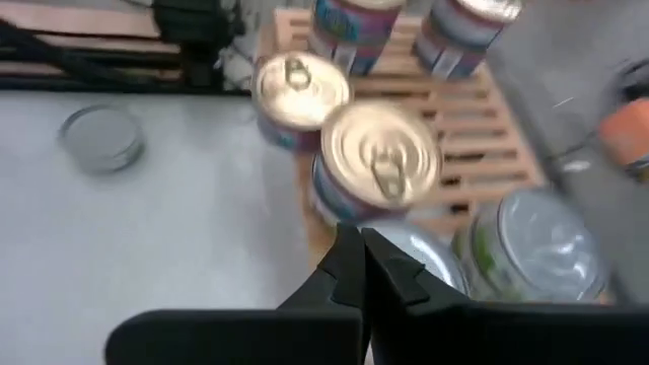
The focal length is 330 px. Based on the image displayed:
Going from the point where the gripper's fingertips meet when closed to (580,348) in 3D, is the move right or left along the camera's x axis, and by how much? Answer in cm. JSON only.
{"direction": "right", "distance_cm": 1.7}

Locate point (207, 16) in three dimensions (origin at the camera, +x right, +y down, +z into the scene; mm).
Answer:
(-146, -200, 389)

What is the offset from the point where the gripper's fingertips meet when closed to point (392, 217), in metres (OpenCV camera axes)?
(0.030, 0.003, 0.099)

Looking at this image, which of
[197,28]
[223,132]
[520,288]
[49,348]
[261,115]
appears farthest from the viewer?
[223,132]

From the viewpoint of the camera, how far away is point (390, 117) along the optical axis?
23.5 cm

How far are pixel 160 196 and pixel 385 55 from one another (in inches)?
12.88

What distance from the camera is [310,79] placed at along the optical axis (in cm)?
27.6

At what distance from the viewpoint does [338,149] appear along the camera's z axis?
0.213m

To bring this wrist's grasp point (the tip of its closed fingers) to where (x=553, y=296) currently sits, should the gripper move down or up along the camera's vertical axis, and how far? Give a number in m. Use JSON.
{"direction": "down", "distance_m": 0.052}

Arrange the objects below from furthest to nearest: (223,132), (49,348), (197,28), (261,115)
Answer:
(223,132), (197,28), (49,348), (261,115)

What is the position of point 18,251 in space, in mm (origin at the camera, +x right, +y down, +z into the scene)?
(-337, 74, 352)

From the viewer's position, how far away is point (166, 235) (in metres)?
0.396

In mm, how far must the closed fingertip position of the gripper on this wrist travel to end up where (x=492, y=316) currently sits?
74

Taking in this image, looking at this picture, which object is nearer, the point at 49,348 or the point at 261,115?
the point at 261,115

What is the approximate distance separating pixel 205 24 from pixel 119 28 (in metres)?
0.222

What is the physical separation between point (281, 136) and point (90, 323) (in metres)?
0.289

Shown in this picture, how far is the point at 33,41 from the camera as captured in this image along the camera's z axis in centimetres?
39.0

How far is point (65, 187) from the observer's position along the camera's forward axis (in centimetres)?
39.4

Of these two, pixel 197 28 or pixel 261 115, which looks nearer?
pixel 261 115

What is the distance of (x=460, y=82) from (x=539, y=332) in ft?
1.311

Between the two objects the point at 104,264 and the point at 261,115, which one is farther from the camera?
the point at 104,264

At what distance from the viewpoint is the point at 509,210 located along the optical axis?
228mm

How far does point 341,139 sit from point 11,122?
46.2 centimetres

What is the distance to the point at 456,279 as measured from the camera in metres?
0.196

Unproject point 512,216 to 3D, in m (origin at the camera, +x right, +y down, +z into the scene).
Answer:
(0.126, 0.023, 0.225)

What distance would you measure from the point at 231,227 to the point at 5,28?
341mm

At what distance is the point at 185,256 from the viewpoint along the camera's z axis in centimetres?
38.9
